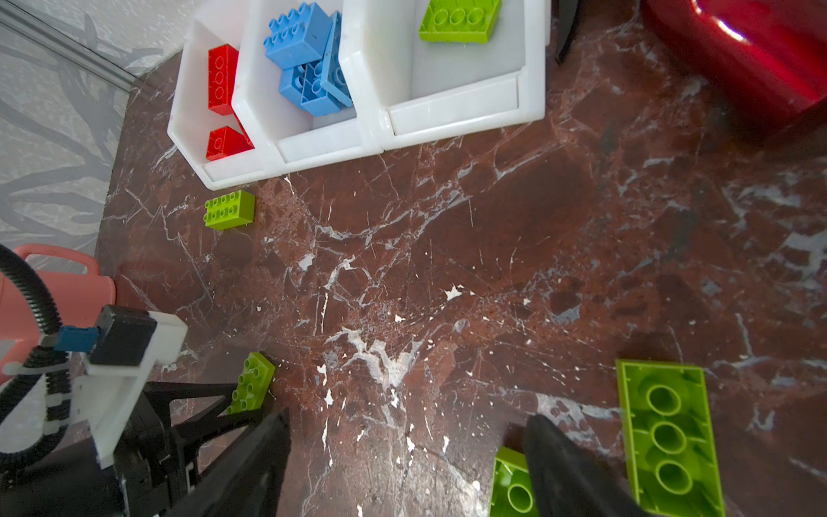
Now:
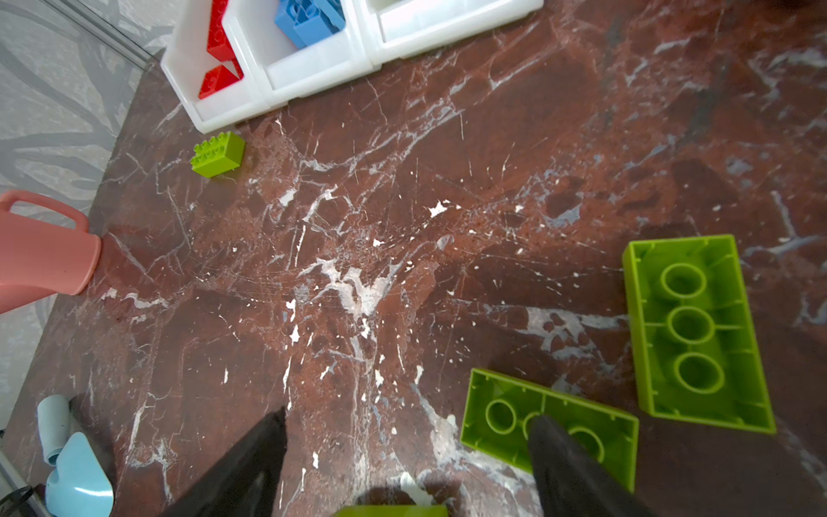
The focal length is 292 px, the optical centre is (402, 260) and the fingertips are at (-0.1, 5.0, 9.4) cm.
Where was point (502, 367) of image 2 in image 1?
[517, 444]
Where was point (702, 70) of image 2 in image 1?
[683, 191]
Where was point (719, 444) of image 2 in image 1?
out of view
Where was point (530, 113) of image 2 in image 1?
[534, 209]
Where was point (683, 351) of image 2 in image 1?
[662, 458]
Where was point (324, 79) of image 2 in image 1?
[335, 157]
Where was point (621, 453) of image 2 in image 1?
out of view
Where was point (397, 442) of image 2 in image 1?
[431, 501]
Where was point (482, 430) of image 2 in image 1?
[506, 508]
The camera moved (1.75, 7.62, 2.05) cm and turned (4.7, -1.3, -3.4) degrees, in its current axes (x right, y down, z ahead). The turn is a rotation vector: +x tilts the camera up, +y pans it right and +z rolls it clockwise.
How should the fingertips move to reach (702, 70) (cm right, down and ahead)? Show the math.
In image 1: (683, 191)
Lens distortion: small
Corrected for the turn = (683, 191) rotated by (-4.7, 1.3, 3.4) degrees = (695, 232)
Shift in y = 232 - 70 = 162 px
Pixels from centre = 232 - 260 = -28 px
Depth = (focal length * move down - pixels from centre * move ahead) / shift = (292 * 7.62 - (-28) * 2.05) / 162 = (2225.04 - (-57.4)) / 162 = 2282.44 / 162 = 14.1 cm
Right of the camera ≈ 14.5 cm
Down from the camera ≈ -8.6 cm
From the fingertips = (right, down, depth) - fingertips = (14.5, -8.6, 14.1) - (-0.1, 5.0, 9.4) = (14.6, -13.6, 4.7) cm
If I closed now, would that point be between the fingertips? no
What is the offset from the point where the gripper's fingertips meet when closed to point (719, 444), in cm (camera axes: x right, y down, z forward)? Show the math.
In image 1: out of view, so can't triangulate
Depth by eye ≈ 11.2 cm
Right of the camera ≈ 12.2 cm
Down from the camera ≈ 6.6 cm
From the fingertips = (right, down, depth) - fingertips = (12.2, 6.6, 11.2) - (-0.1, 5.0, 9.4) = (12.3, 1.6, 1.8) cm
If I closed now, would that point be between the fingertips? no
